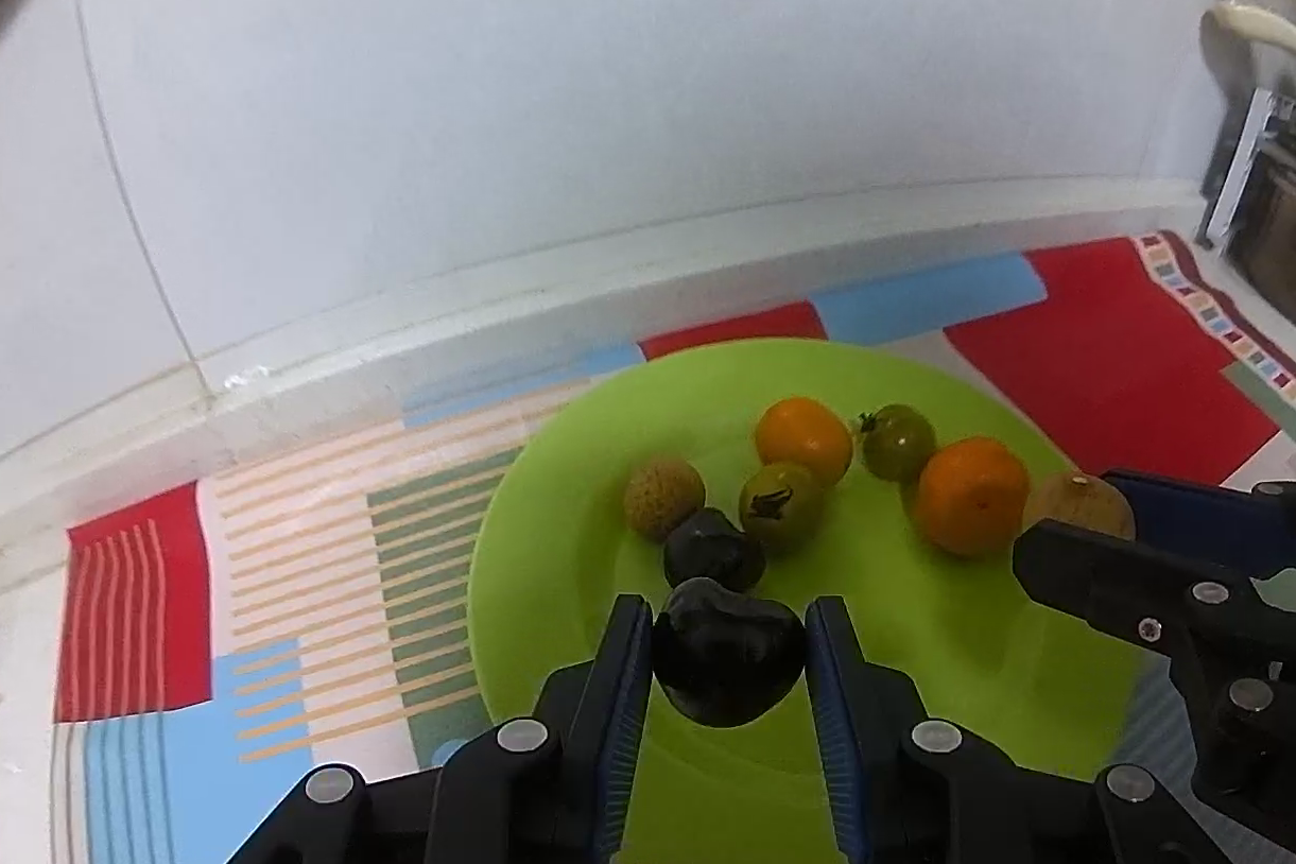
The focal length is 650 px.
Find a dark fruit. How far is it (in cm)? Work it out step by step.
Location: (726, 655)
Opposite edges: (653, 632), (793, 683)
Size in pixels = √((793 − 653)² + (683 − 632)²) = 149 px
Physical size ≈ 2.6 cm
Distance = focal length × physical size ÷ size in pixels = 650 × 2.6 ÷ 149 = 11.3 cm
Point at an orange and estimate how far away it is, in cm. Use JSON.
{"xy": [974, 487], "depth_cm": 19.9}
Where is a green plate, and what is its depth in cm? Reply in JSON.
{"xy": [726, 808], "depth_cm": 15.0}
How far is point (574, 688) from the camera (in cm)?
9.0
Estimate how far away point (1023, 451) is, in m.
0.237
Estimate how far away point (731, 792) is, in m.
0.155
